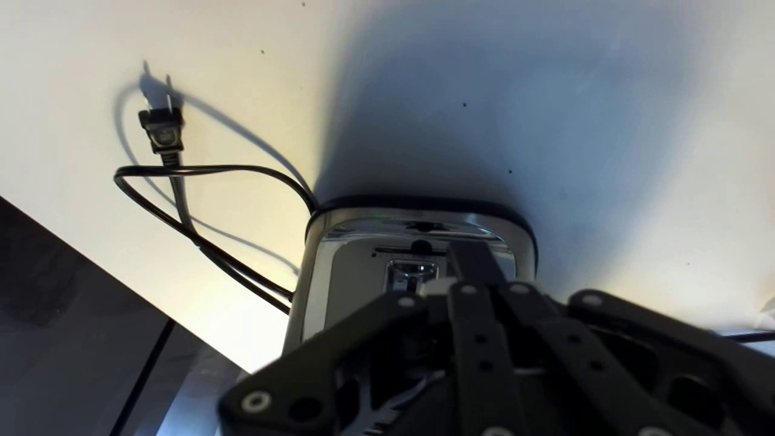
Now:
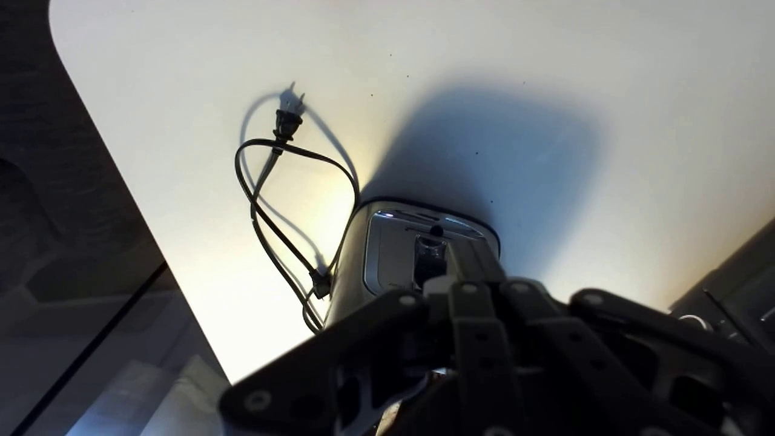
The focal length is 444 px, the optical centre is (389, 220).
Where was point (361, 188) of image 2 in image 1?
[311, 187]
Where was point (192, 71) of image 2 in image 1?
[15, 80]
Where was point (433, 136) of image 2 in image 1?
[385, 95]
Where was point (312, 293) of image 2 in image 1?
hidden
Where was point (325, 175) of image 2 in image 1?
[258, 181]
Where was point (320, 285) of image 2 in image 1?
hidden
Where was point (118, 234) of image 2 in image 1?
hidden
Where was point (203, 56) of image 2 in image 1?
[12, 55]
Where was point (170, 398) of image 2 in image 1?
hidden
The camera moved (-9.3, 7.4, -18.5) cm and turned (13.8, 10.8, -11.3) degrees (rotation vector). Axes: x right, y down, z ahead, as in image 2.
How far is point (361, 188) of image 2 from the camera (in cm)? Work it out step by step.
Same point in image 1: (311, 187)
Lens distortion: small
Corrected for the turn = (311, 187) rotated by (-13.8, -10.8, 11.3) degrees = (218, 271)
Disparity in x = 218 - 361 = -143 px
Pixels from centre = 218 - 389 = -171 px
Depth = (focal length * move right - pixels from centre * move ahead) / disparity = (444 * (-9.3) - (-171) * (-18.5)) / (-143) = (-4129.2 - 3163.5) / (-143) = -7292.7 / (-143) = 51.0 cm
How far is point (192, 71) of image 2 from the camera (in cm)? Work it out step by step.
Same point in image 1: (15, 80)
Lens distortion: small
Corrected for the turn = (15, 80) rotated by (-13.8, -10.8, 11.3) degrees = (-88, 89)
Disparity in x = -88 - 192 = -280 px
Pixels from centre = -88 - 389 = -477 px
Depth = (focal length * move right - pixels from centre * move ahead) / disparity = (444 * (-9.3) - (-477) * (-18.5)) / (-280) = (-4129.2 - 8824.5) / (-280) = -12953.7 / (-280) = 46.3 cm
